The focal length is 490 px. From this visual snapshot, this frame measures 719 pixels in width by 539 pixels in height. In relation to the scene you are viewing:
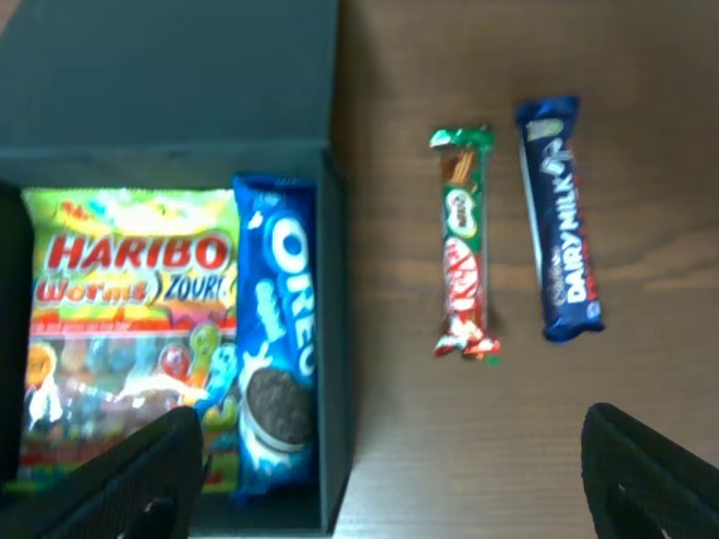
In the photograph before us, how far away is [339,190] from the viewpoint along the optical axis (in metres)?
0.278

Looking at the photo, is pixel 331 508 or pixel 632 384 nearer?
pixel 331 508

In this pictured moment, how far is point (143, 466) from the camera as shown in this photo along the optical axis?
0.253 ft

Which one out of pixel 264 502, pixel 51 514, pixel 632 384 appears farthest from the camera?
pixel 632 384

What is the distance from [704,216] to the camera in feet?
0.950

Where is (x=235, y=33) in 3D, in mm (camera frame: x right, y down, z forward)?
(-70, -135, 279)

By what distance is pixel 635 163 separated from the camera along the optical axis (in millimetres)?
296

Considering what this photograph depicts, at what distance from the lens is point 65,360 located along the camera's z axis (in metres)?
0.288

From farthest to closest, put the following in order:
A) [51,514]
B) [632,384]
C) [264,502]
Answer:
1. [632,384]
2. [264,502]
3. [51,514]

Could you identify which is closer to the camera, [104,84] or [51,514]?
[51,514]

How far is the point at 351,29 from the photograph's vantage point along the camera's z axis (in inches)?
12.55

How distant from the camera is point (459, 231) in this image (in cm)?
27.6

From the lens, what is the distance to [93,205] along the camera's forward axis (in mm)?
303

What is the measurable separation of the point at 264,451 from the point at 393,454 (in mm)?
82

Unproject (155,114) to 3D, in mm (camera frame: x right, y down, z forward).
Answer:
(-103, -78, 249)

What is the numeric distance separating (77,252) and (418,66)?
0.793 feet

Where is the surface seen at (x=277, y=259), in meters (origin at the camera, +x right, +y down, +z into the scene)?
(-0.044, -0.005, 0.267)

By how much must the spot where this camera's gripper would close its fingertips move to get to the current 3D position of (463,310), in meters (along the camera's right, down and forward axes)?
(0.054, -0.011, 0.177)

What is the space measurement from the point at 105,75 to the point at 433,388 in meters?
0.257

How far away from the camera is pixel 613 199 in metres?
0.295

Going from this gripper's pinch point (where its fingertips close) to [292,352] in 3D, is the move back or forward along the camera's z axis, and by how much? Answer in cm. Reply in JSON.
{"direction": "forward", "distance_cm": 16.8}

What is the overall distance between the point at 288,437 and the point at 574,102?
252 millimetres

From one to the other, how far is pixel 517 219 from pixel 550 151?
1.79 inches

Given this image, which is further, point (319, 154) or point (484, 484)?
point (484, 484)

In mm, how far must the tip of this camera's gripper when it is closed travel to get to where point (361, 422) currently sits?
212

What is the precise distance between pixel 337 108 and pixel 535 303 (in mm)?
176

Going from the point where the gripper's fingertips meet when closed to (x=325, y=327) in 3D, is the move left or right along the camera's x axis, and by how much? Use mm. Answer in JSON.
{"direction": "left", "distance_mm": 21}
